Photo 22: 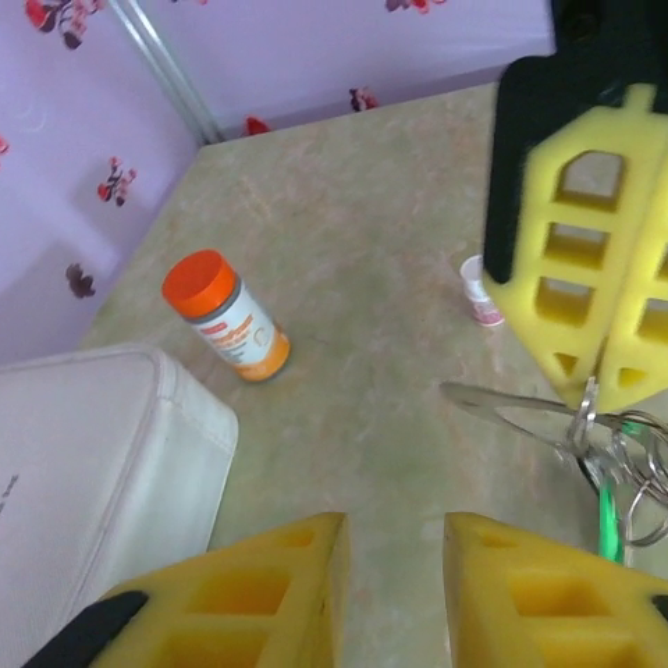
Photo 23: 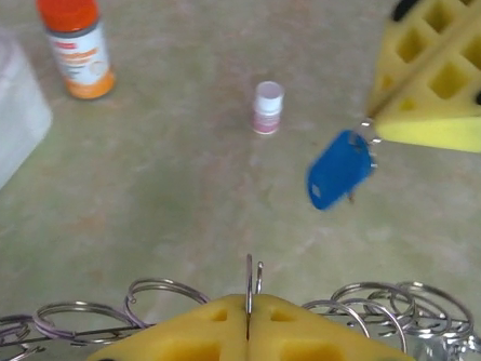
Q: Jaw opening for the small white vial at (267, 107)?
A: 0.03 m
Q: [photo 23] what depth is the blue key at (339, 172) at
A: 0.17 m
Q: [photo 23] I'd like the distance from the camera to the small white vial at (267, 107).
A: 0.41 m
